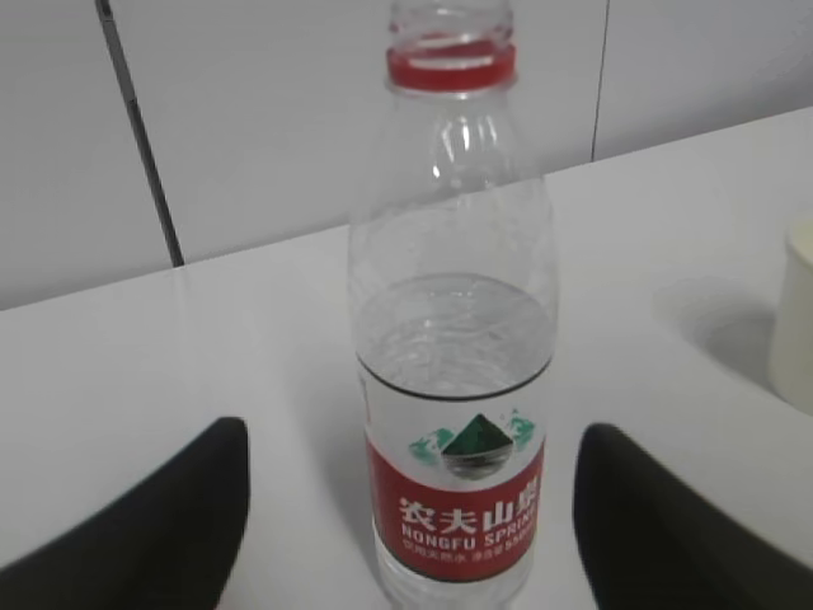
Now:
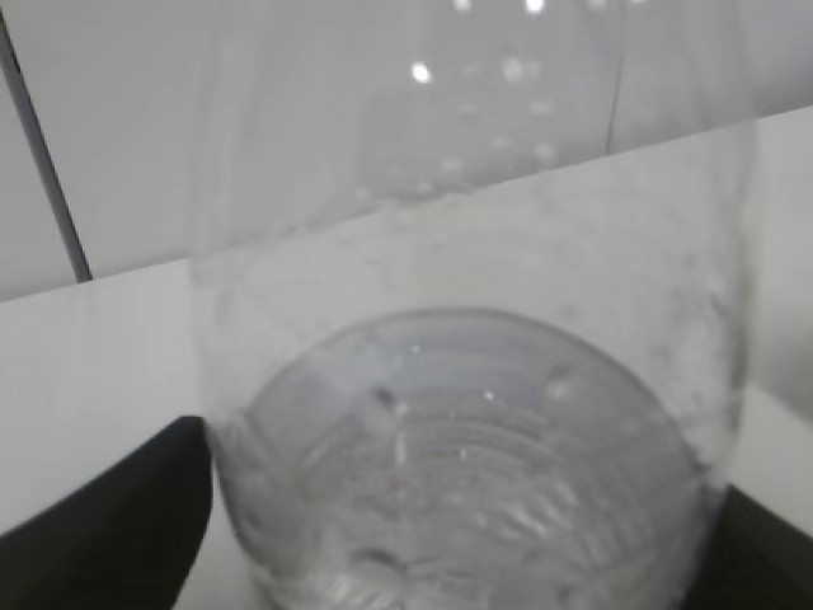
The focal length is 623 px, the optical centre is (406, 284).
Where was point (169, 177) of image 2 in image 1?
[242, 187]
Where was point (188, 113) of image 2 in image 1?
[258, 139]
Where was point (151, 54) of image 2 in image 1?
[233, 96]
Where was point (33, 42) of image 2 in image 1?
[150, 91]
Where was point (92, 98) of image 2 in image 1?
[189, 130]
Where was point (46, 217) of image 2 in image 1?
[153, 219]
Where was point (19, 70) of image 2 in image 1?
[139, 111]
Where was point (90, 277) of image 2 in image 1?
[182, 263]
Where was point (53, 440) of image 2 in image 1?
[181, 375]
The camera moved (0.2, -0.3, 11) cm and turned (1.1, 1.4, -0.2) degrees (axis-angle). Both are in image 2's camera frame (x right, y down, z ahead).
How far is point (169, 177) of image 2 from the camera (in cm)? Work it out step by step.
Match in image 1: (242, 187)
Lens distortion: small
With the camera's turn undone = (242, 187) rotated by (-1.1, -1.4, 0.2) degrees = (226, 198)
Shift in x = 226 - 169 = 57 px
Pixels from centre = 226 - 406 = -180 px
Depth = (focal length * move right - pixels from centre * move ahead) / shift = (623 * 0.2 - (-180) * 11) / 57 = (124.6 - (-1980)) / 57 = 2104.6 / 57 = 36.9 cm
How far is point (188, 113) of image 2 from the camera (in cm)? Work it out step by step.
Match in image 1: (258, 139)
Lens distortion: small
With the camera's turn undone = (258, 139) rotated by (-1.1, -1.4, 0.2) degrees = (243, 150)
Shift in x = 243 - 188 = 55 px
Pixels from centre = 243 - 406 = -163 px
Depth = (focal length * move right - pixels from centre * move ahead) / shift = (623 * 0.2 - (-163) * 11) / 55 = (124.6 - (-1793)) / 55 = 1917.6 / 55 = 34.9 cm
